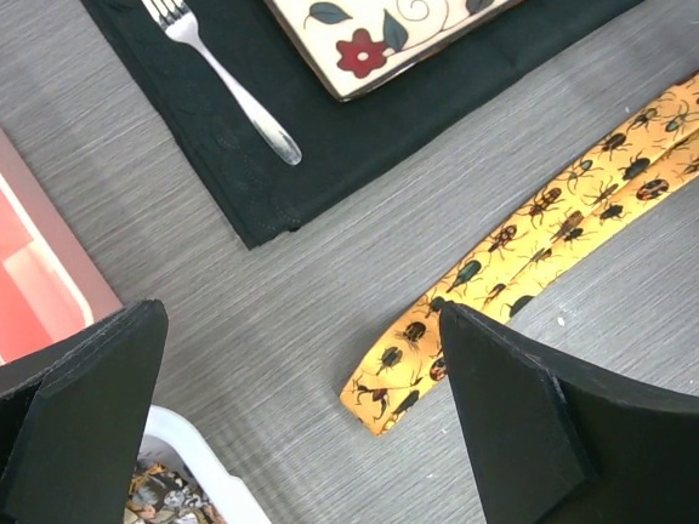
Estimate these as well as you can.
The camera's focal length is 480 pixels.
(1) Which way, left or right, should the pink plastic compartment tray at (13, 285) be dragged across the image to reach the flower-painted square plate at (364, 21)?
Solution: Right
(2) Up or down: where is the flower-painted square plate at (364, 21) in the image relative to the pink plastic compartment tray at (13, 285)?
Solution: Up
